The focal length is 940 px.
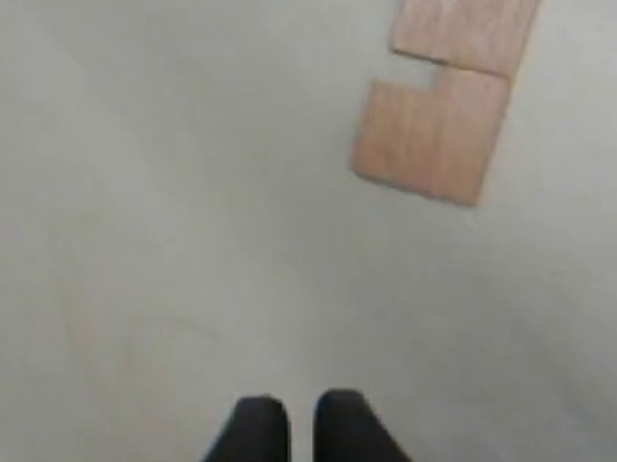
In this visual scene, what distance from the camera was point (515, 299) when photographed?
17.8 centimetres

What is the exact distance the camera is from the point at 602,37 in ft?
0.572

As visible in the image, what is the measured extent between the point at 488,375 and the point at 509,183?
3.6 centimetres

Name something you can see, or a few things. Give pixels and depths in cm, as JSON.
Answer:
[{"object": "stick", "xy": [473, 18], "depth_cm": 18.0}]

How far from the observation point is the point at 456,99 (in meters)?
0.181

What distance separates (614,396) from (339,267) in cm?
5.6

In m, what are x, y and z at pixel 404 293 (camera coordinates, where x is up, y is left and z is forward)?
(-0.012, -0.019, 0.183)

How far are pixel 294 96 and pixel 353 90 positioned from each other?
0.012 metres

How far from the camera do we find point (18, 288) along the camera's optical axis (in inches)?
8.12

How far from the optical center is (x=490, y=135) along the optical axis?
0.179m

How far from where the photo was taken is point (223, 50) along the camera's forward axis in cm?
19.4

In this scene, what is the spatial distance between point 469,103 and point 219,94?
51mm

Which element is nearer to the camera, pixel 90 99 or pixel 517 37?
pixel 517 37

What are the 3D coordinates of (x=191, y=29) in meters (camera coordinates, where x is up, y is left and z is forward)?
(0.042, 0.025, 0.196)

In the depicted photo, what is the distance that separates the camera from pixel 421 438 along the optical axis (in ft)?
0.598

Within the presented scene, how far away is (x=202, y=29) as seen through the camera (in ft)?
0.641

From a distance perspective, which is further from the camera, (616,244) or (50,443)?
(50,443)
